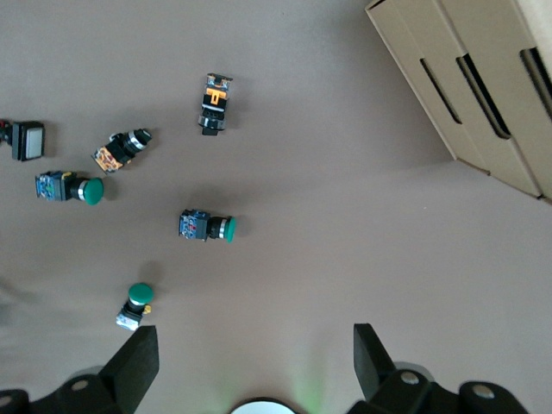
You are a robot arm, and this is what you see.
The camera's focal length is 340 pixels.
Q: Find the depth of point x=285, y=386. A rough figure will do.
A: 642 mm
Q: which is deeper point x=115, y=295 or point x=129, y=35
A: Point x=115, y=295
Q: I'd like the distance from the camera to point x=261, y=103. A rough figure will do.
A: 444 mm
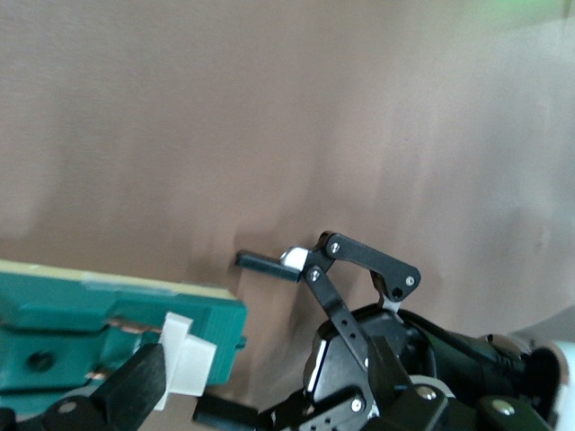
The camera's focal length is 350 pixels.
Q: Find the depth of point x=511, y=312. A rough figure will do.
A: 421 mm
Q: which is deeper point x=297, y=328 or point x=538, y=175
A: Point x=538, y=175
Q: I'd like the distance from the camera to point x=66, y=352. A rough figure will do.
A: 127 mm
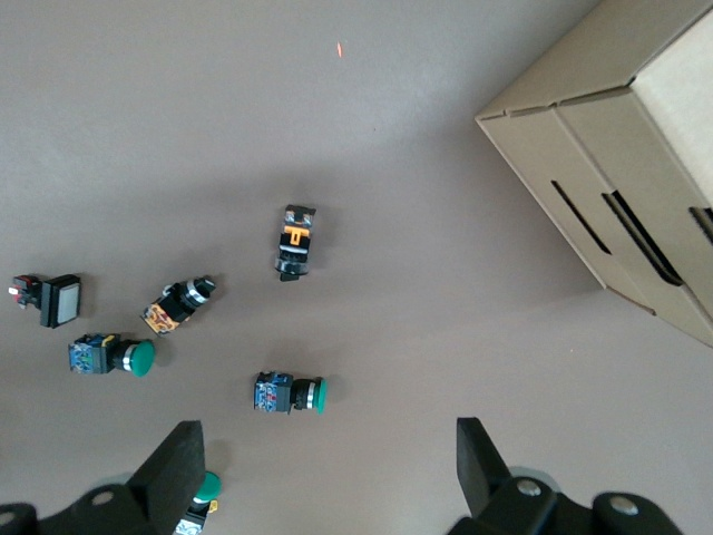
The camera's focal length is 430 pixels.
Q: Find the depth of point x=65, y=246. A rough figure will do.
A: 450 mm
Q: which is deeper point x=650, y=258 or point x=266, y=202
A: Point x=266, y=202
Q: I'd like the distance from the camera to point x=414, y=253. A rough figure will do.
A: 463 mm
